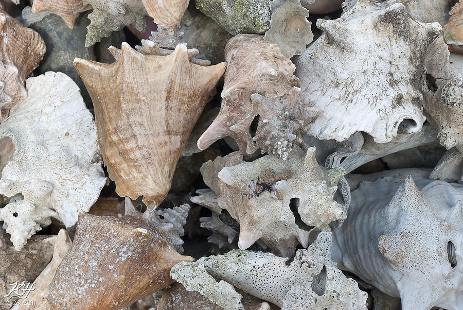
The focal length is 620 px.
> width of the shell opening at (451, 254) in centimetres? Answer in a sentence.
The shell opening at (451, 254) has a width of 0.8cm.
> What's the biggest dimension of the hole in shell at (298, 216) in centimetres? Answer in a sentence.
Based on the photo, the length of the hole in shell at (298, 216) is estimated at 3.7cm.
> The shell opening at (451, 254) — depth in centimetres? Answer in a sentence.
The range from the camera to the shell opening at (451, 254) is 63.1cm.
